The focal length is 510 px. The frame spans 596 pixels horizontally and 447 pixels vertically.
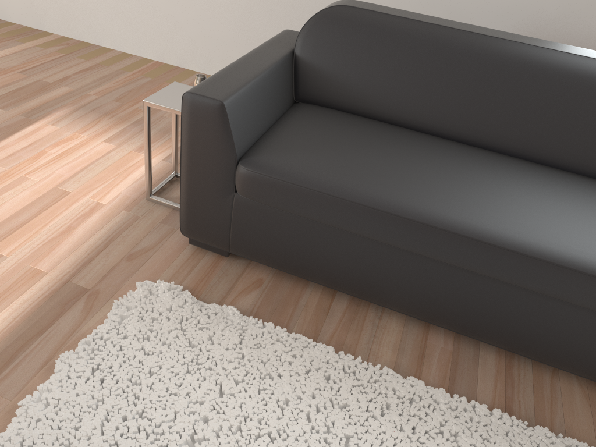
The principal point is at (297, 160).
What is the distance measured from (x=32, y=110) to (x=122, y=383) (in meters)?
1.85

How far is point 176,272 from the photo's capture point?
185cm

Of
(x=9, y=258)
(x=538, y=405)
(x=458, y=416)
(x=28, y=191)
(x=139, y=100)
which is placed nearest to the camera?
(x=458, y=416)

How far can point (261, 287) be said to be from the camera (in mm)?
1840

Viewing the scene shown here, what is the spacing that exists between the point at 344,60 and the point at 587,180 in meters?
1.00

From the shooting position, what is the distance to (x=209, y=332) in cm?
160

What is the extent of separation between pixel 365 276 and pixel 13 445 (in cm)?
107

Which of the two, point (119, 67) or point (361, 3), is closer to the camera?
point (361, 3)

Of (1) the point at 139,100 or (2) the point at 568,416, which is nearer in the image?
(2) the point at 568,416

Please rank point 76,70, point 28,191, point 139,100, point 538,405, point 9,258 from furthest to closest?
point 76,70 > point 139,100 > point 28,191 > point 9,258 > point 538,405

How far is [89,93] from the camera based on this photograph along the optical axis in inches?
118

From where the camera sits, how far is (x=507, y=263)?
1.48 metres

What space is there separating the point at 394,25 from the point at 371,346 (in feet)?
3.97

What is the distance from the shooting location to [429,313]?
1.69 m

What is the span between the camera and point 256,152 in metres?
1.73

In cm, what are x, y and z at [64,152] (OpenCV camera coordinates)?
(-111, -3, 243)

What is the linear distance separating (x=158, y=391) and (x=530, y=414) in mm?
1096

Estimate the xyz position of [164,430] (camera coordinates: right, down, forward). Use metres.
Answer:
(-0.34, 0.69, 1.31)

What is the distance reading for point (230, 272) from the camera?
1888 millimetres

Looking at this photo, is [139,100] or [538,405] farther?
[139,100]

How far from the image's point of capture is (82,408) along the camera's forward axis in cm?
134

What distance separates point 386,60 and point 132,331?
1337 mm

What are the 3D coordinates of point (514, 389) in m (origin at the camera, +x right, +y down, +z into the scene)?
(0.68, 0.72, 1.60)
